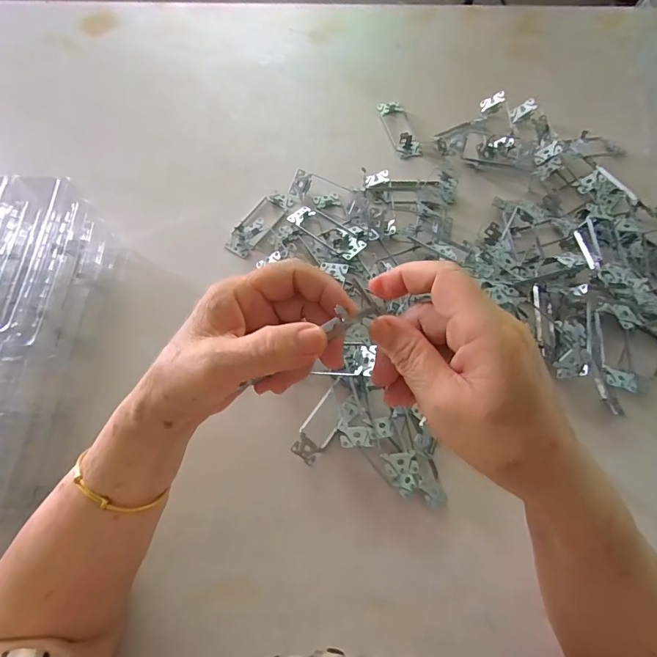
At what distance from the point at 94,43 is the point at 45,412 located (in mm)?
575

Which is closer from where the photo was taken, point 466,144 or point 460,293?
point 460,293

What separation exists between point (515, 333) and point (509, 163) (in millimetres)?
422

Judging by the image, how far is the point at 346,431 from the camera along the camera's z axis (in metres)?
0.390

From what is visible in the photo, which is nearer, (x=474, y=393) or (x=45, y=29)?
(x=474, y=393)

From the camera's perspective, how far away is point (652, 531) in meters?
0.395

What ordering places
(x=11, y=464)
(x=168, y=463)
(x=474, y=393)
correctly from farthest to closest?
(x=11, y=464)
(x=168, y=463)
(x=474, y=393)

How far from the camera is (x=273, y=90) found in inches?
23.92

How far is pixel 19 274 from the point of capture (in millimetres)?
397

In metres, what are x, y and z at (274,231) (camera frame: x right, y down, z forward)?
(-0.066, -0.120, 0.509)

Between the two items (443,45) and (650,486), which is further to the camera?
(443,45)

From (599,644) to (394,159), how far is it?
536 mm

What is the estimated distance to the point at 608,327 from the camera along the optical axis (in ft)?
1.456

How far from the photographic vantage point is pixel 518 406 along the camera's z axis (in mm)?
203

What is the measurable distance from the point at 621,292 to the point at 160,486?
0.502 m

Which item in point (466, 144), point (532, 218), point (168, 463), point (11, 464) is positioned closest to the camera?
point (168, 463)

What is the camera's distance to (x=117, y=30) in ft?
2.113

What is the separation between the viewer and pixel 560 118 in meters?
0.614

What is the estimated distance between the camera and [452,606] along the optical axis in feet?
1.194

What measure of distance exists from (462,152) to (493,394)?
0.459 m

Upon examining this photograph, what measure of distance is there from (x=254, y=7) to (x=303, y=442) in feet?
2.295

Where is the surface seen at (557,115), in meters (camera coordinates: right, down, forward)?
(0.341, -0.317, 0.617)

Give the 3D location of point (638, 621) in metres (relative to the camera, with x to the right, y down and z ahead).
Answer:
(0.184, 0.174, 0.246)
